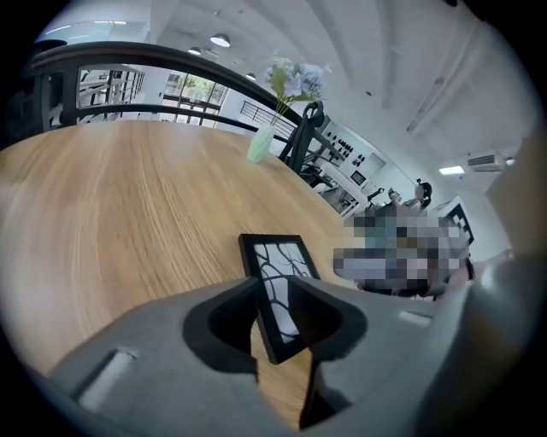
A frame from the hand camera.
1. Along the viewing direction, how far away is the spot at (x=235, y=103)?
Looks like 222.9 inches.
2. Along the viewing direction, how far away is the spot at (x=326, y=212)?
Looks like 16.3 inches.
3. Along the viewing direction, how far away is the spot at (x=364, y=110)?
Looks like 130.7 inches.
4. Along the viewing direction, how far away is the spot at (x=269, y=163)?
Looks like 18.3 inches.
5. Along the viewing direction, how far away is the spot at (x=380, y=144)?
Looks like 139.0 inches.
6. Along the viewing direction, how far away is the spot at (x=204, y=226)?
Looks like 6.6 inches.
